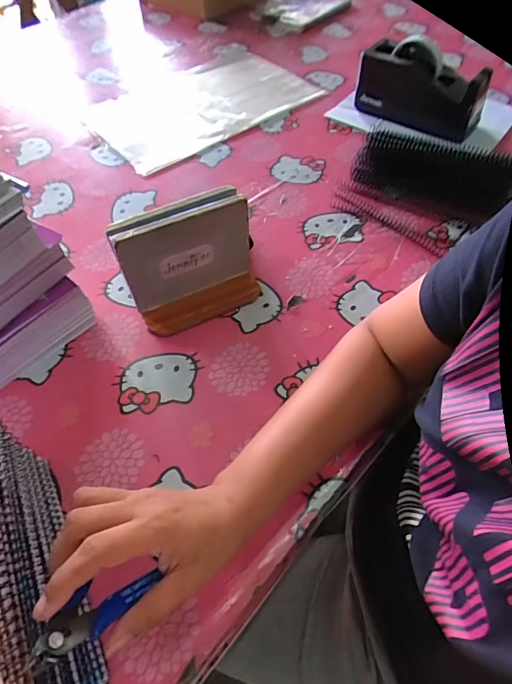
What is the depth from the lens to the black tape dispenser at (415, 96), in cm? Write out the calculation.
Edge pixels: (360, 63), (484, 104)
True size across the line of sight ~ 21.0 cm
Size in the image = sqrt((484 - 360)**2 + (104 - 63)**2) = 131 px
Focal length ~ 430 px
Depth = focal length * true size / size in the image = 430 * 21.0 / 131 = 68.9 cm
